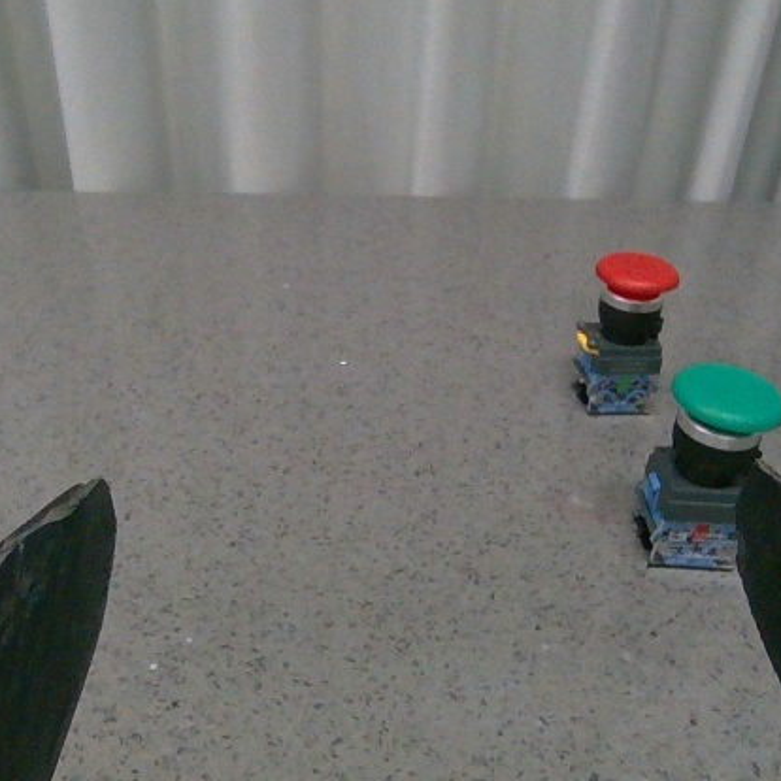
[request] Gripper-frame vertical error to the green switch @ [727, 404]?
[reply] The gripper should go 0.08 m down.
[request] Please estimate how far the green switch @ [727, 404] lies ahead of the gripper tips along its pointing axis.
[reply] Still 0.14 m.
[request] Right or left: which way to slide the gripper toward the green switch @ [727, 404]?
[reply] It's right for the green switch @ [727, 404].
